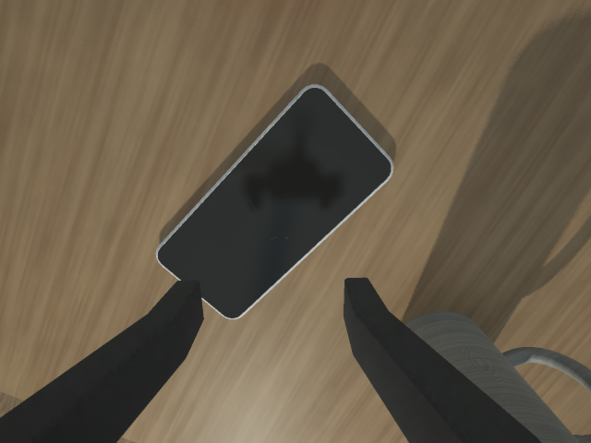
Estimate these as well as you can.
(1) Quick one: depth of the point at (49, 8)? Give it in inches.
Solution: 7.5 in.
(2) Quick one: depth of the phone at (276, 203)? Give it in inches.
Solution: 8.4 in.
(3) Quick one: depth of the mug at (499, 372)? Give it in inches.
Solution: 7.2 in.
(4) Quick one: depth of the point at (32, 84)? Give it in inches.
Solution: 8.0 in.
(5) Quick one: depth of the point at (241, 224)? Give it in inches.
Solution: 8.6 in.
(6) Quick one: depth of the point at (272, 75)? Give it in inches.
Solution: 7.8 in.
